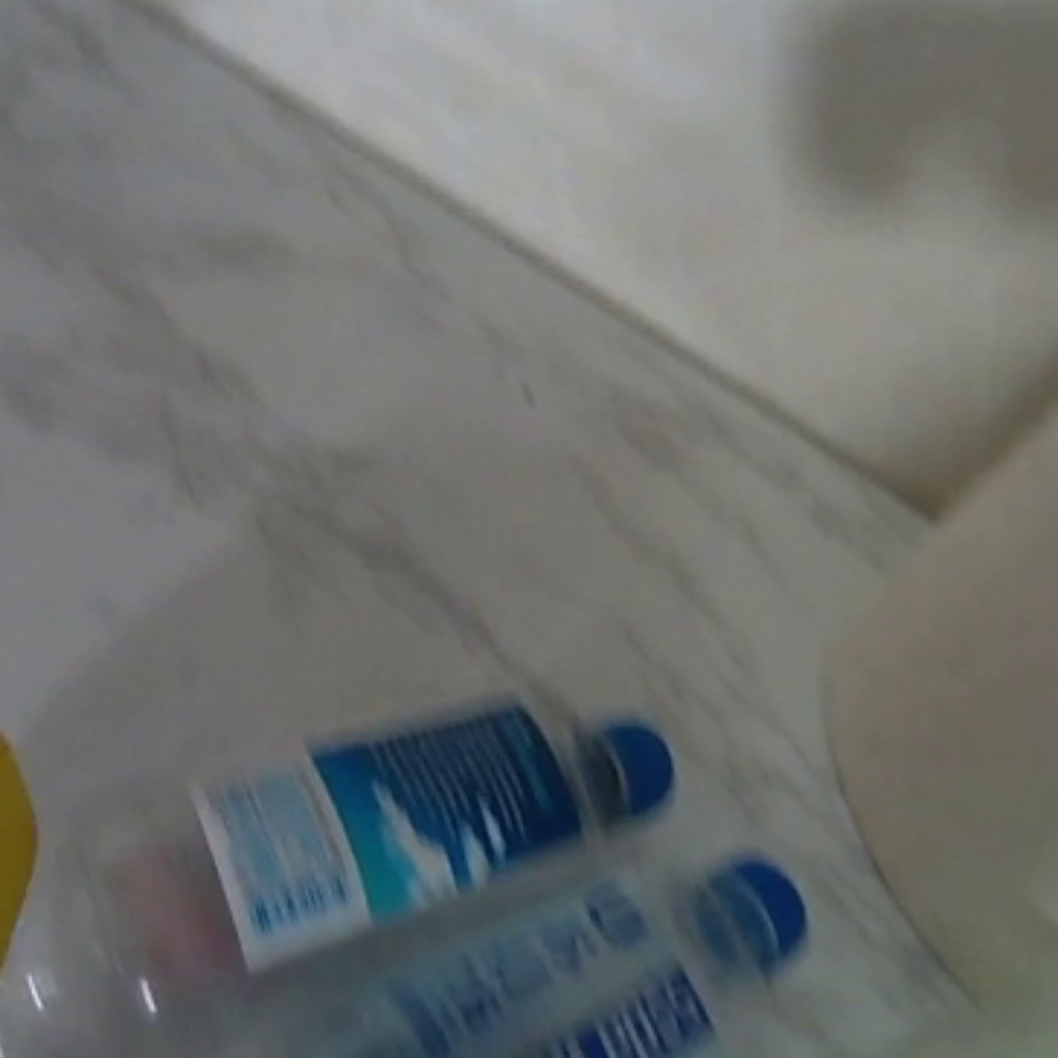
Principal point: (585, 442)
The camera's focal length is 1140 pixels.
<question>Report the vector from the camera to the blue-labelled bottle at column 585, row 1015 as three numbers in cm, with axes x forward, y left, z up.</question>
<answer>(24.6, 0.0, -12.5)</answer>
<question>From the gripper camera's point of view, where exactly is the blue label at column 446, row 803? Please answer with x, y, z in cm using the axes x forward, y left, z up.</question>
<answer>(26.3, 3.2, -8.4)</answer>
